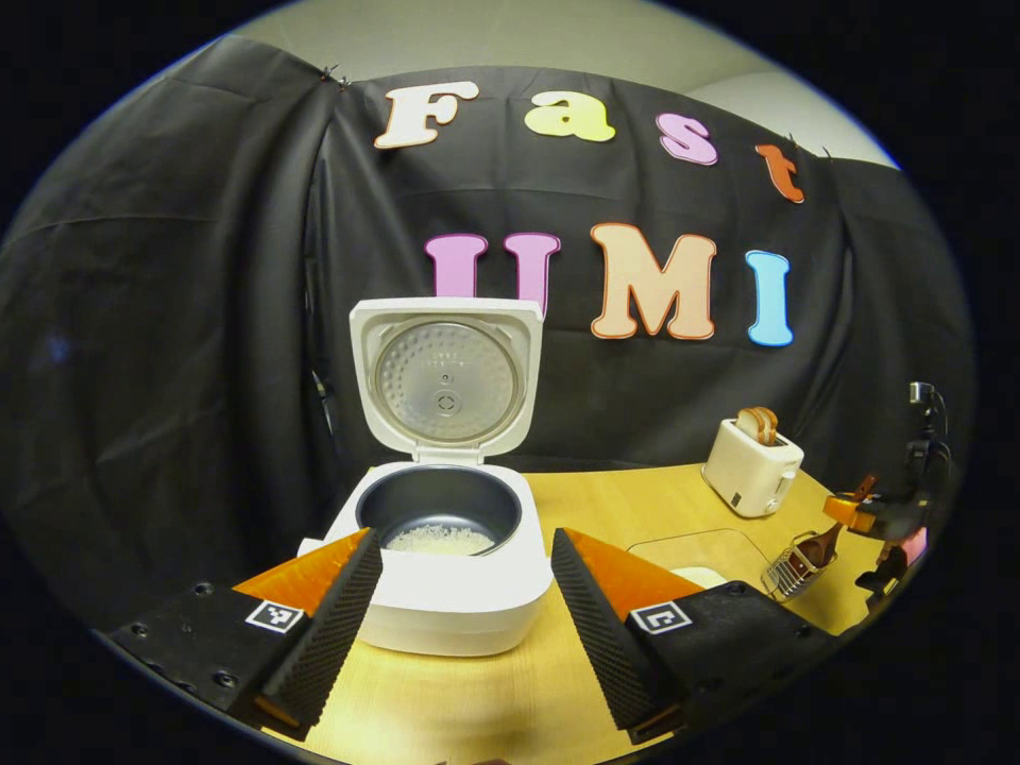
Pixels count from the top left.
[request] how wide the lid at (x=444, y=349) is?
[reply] 21.9 cm
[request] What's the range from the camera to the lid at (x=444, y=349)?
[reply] 39.2 cm
